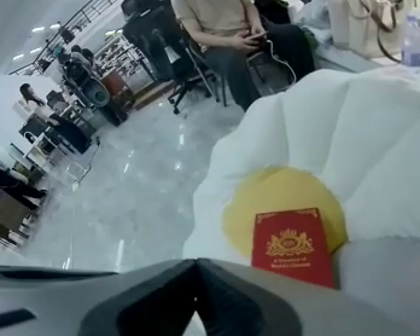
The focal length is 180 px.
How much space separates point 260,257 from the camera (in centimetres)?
37.8

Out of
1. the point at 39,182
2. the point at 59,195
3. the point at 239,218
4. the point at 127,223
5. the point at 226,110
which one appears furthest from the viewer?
the point at 39,182

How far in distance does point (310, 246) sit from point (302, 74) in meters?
0.886

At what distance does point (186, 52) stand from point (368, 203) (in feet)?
5.357

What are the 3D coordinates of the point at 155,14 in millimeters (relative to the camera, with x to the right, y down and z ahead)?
(-421, -1212, 1153)

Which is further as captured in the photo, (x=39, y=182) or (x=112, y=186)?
(x=39, y=182)

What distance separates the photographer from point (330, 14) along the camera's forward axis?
1.755 ft

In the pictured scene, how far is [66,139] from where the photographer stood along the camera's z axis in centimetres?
249.5

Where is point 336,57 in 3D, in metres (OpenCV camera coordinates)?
(0.597, -0.514, 0.688)

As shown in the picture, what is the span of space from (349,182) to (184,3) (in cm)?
114.0

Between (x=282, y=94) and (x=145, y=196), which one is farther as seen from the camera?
(x=145, y=196)

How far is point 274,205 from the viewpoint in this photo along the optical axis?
53.1 cm

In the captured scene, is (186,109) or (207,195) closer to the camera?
(207,195)

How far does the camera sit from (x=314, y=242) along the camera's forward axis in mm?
352

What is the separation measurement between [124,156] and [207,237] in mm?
1487

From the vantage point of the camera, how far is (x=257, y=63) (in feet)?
3.178

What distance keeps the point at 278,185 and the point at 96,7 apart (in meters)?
7.054

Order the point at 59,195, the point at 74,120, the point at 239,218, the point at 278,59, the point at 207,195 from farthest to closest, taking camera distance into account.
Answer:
1. the point at 74,120
2. the point at 59,195
3. the point at 278,59
4. the point at 207,195
5. the point at 239,218

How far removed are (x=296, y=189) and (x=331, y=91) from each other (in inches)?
12.15

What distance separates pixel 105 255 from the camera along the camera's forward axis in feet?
3.312

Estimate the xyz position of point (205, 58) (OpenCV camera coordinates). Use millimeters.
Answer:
(-19, -626, 951)

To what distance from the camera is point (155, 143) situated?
1.600m

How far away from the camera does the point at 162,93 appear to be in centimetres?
241.2
